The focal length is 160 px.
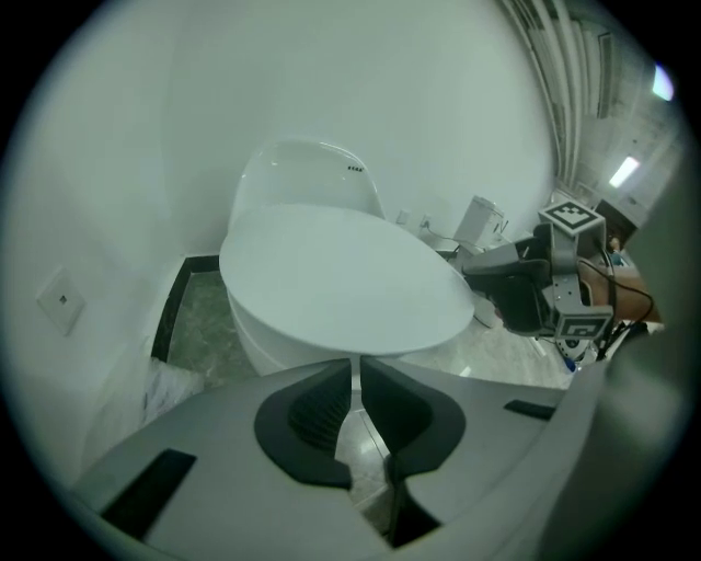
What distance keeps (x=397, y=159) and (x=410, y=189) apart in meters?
0.203

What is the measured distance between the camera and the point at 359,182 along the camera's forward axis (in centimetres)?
44.8

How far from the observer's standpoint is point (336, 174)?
1.368 ft

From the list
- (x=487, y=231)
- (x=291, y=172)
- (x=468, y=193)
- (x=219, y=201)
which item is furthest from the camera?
(x=468, y=193)

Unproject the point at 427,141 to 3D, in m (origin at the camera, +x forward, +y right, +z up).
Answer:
(0.715, 0.425, 0.765)

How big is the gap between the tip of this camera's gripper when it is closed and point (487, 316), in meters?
1.166

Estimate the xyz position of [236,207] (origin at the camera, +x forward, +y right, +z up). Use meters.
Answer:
(0.288, -0.242, 0.149)

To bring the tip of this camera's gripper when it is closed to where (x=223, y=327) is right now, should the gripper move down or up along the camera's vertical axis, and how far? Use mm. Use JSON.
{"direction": "down", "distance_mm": 131}

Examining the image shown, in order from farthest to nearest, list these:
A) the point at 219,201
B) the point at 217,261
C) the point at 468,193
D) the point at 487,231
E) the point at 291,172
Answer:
the point at 468,193
the point at 487,231
the point at 217,261
the point at 219,201
the point at 291,172

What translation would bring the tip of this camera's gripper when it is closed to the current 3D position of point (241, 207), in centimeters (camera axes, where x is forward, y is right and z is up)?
(18.9, -24.3, 20.6)

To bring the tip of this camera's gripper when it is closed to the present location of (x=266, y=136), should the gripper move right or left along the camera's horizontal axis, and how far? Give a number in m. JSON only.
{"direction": "left", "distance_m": 0.334}

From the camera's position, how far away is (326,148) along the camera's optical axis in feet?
1.235

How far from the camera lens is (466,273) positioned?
18.7 cm

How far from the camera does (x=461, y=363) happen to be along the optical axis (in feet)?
2.089

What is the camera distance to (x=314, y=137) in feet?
1.797

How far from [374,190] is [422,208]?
70.8 cm

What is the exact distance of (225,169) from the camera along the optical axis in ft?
1.577

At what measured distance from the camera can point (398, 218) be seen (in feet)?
3.230

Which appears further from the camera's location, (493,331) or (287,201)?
(493,331)

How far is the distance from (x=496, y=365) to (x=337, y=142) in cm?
135.3

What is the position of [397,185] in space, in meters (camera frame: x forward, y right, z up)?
(0.837, 0.255, 0.523)

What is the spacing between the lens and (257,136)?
1.512ft

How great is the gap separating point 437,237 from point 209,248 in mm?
1535

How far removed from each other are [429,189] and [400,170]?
28.1 centimetres

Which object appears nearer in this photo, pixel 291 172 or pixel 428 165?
pixel 291 172

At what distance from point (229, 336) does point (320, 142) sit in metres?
0.695

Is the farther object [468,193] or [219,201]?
[468,193]
